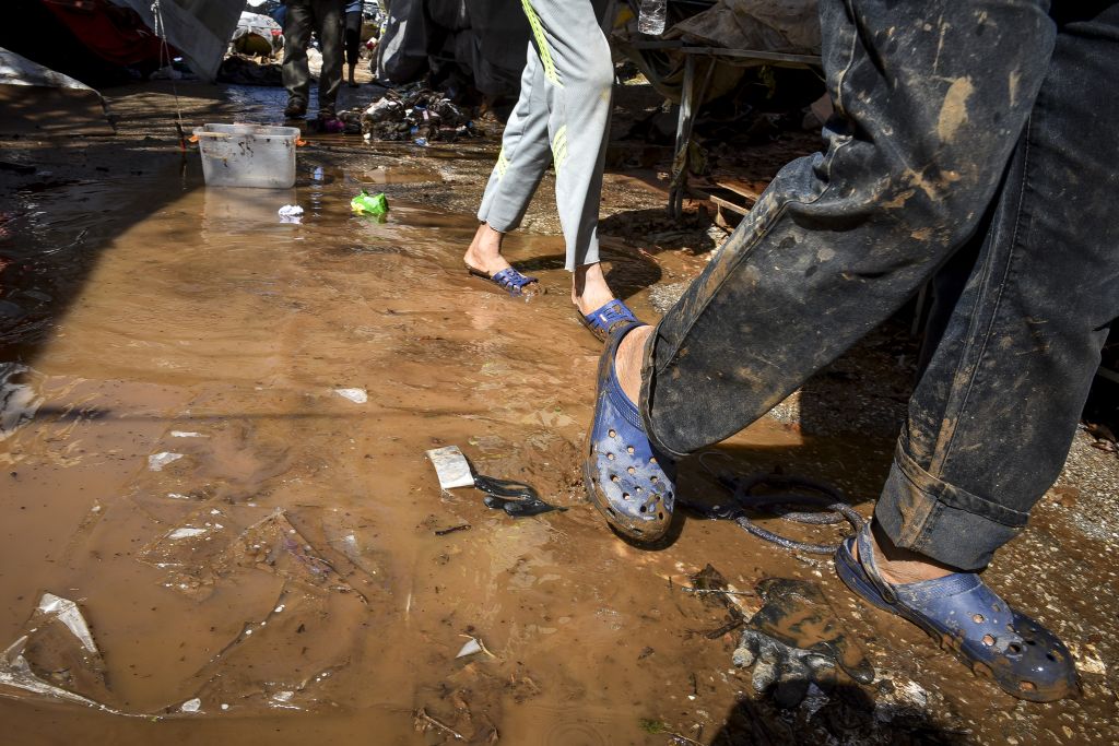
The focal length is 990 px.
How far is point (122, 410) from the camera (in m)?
1.370
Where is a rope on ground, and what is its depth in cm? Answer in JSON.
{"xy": [778, 505], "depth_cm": 137.2}
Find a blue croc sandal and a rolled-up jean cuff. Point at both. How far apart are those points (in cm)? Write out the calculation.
Blue croc sandal: pixel (968, 624), depth ≈ 112.7 cm
Rolled-up jean cuff: pixel (942, 517), depth ≈ 109.9 cm
Offset in the image plane ≈ 13.2 cm
Depth offset = 112.7 - 109.9 = 2.8 cm
Distance = √(offset in the image plane² + depth offset²) = √(13.2² + 2.8²) = 13.5 cm
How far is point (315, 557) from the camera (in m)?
1.143
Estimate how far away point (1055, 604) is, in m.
1.250
